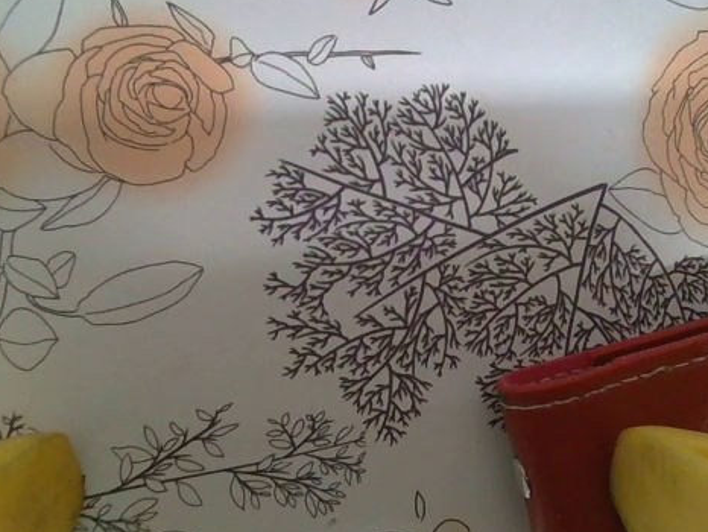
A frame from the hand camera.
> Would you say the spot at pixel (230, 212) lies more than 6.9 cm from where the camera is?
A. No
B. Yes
B
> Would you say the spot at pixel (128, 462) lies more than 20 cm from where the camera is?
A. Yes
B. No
B
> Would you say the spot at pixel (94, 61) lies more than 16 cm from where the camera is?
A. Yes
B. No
B
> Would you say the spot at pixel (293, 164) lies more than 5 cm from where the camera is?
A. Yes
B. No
A
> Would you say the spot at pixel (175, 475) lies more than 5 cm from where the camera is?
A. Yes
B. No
A
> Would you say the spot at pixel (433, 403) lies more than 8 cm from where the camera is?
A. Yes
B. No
A
